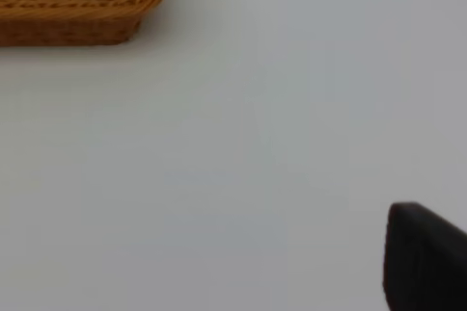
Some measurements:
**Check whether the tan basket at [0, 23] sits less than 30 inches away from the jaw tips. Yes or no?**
Yes

